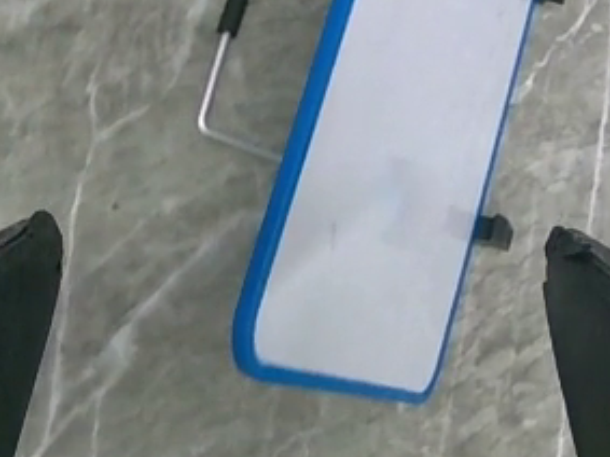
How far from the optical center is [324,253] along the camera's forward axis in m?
0.283

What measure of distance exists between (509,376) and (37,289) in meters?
0.375

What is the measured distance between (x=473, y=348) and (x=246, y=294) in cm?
24.7

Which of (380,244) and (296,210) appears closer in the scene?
(296,210)

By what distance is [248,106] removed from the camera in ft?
1.365

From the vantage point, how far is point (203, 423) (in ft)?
1.335

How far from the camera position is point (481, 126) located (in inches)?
16.56

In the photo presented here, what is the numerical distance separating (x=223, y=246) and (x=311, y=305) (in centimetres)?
13.6

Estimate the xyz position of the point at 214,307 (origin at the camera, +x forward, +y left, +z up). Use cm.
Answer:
(40.9, 4.3, -3.7)

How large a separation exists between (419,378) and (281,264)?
0.175m

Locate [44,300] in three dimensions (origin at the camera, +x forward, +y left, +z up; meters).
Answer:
(0.144, 0.043, -0.012)

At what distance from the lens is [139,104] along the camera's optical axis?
0.395m

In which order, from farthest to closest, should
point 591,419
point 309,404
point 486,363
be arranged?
point 486,363 → point 309,404 → point 591,419

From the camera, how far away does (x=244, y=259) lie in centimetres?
41.5

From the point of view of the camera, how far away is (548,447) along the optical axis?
485mm

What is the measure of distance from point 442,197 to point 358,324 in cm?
9.0

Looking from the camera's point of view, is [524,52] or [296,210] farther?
[524,52]

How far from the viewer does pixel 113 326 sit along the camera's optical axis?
0.390 meters

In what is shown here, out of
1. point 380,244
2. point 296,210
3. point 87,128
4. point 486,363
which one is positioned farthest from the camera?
point 486,363

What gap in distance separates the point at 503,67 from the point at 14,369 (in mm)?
349

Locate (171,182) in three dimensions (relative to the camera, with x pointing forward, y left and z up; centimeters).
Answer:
(40.1, 6.3, 2.2)

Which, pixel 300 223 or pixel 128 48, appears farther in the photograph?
pixel 128 48

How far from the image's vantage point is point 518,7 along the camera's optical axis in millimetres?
438
